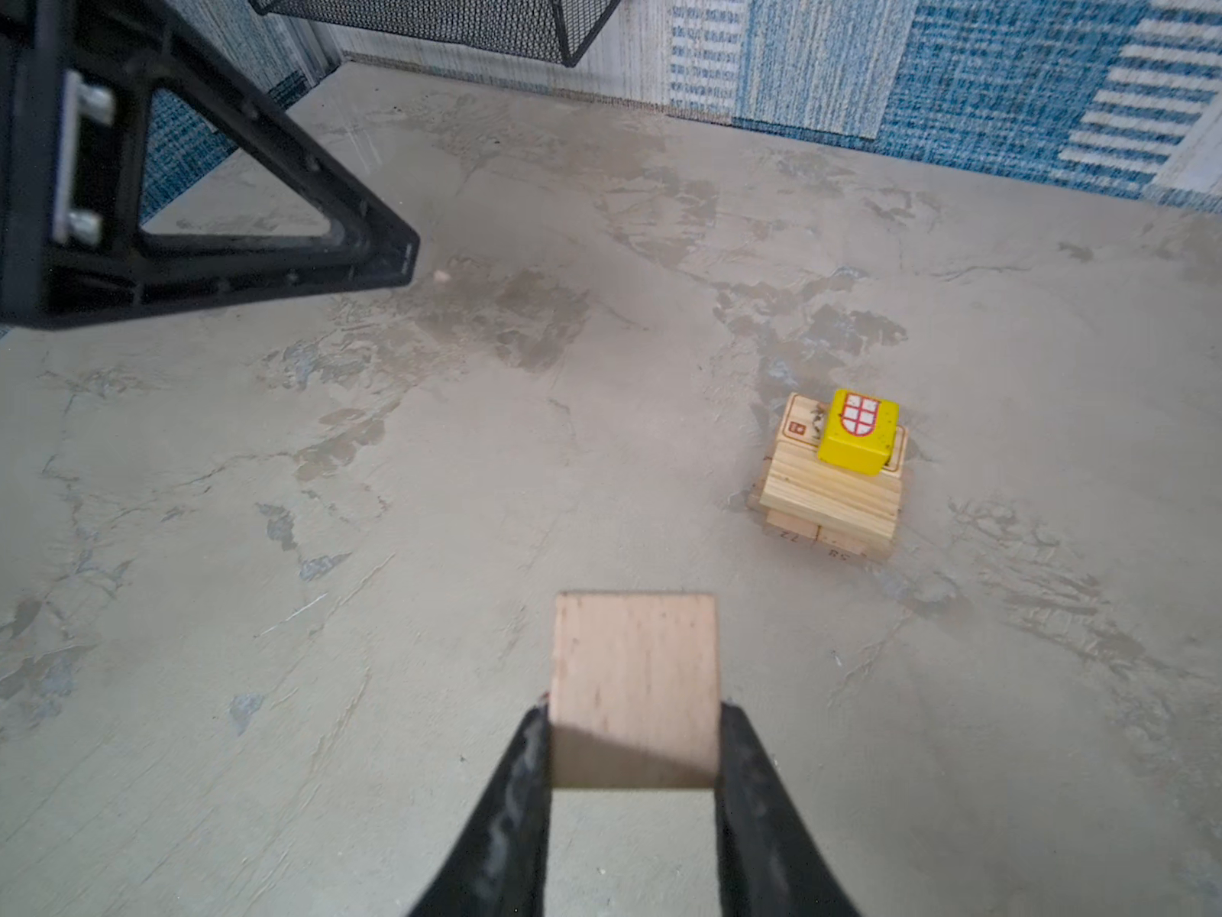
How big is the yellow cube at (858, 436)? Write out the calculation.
Physical size: about 3.3 cm
Edges: (850, 469), (869, 396)
Size in pixels = sqrt((869 - 850)^2 + (469 - 396)^2) = 75 px
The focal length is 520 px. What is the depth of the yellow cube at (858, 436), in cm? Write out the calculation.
Distance from the camera = focal length * physical size / size in pixels = 520 * 3.3 / 75 = 22.9 cm
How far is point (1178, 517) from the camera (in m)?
0.27
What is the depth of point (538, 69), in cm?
53.7
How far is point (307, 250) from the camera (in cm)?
13.2
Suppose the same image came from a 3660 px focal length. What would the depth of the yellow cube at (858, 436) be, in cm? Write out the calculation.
Distance from the camera = focal length * physical size / size in pixels = 3660 * 3.3 / 75 = 161.0 cm
